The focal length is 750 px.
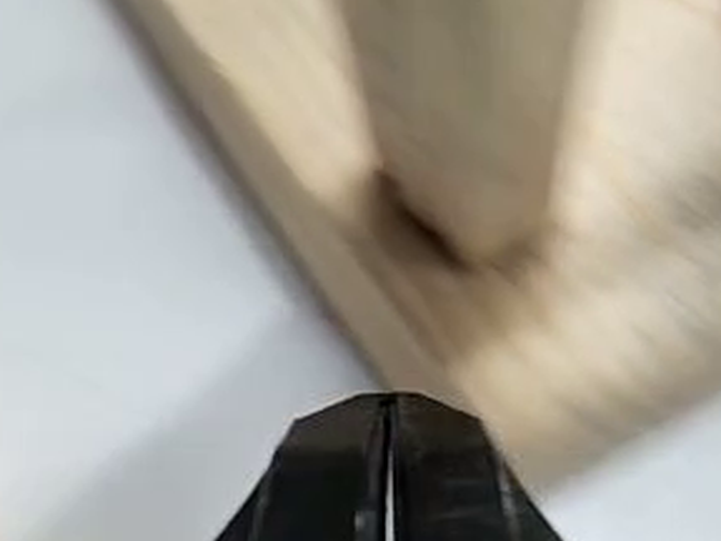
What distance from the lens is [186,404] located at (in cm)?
13.6

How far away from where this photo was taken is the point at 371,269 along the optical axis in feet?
0.419

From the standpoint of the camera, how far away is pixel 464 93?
96 mm

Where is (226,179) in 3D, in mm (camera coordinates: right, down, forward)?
(-30, -20, 175)

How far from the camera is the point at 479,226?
120mm

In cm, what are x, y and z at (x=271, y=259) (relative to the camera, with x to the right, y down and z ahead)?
(-1.8, -0.2, 15.8)

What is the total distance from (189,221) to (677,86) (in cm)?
10.3

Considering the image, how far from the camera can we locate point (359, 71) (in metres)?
0.108

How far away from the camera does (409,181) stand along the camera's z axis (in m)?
0.122

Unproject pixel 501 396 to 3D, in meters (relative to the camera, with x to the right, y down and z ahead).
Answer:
(0.021, 0.019, 0.111)

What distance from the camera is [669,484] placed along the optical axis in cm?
12.1

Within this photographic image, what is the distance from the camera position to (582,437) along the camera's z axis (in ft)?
0.366

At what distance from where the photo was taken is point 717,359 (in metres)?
0.116
